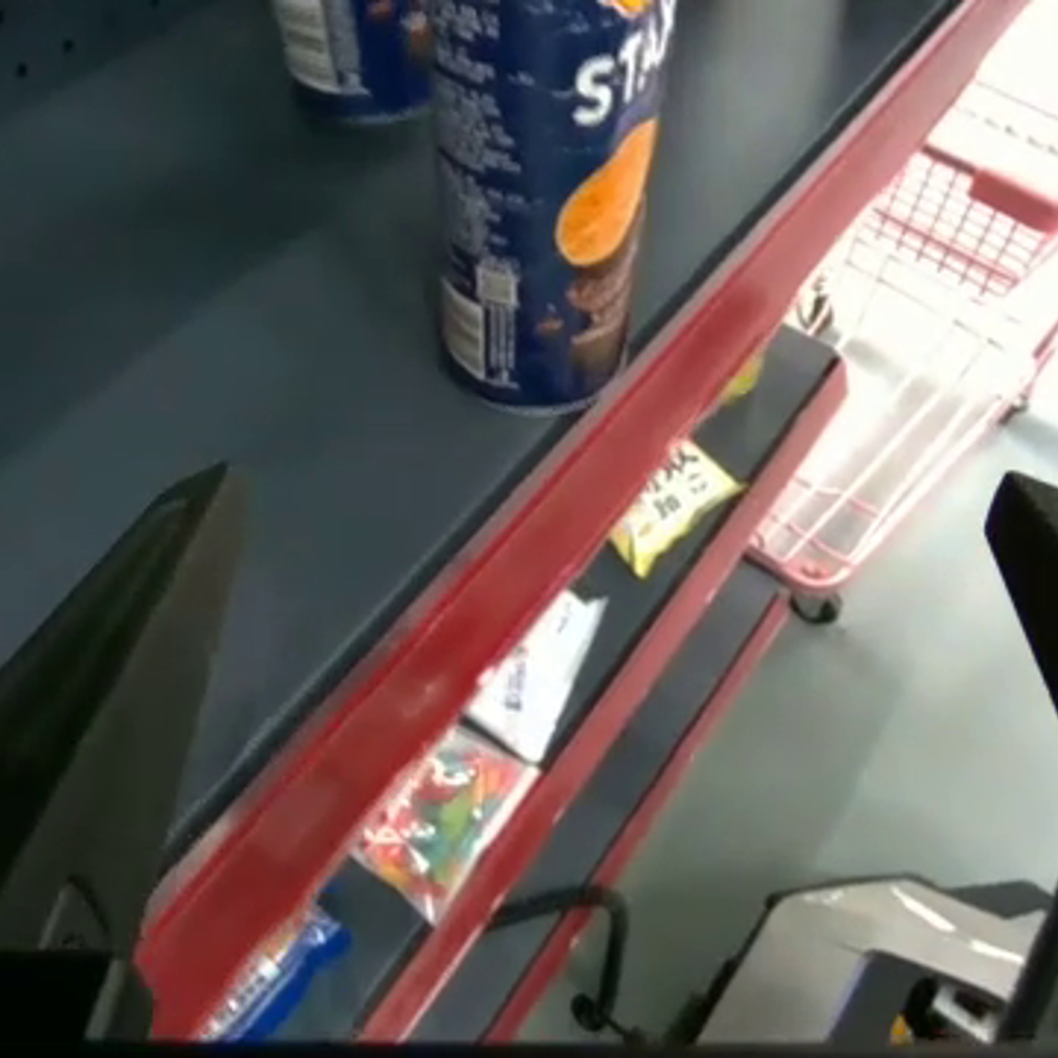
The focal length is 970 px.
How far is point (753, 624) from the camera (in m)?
1.225
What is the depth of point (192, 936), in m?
0.251
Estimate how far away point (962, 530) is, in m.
1.459
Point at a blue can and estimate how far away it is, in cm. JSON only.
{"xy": [548, 63], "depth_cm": 24.1}
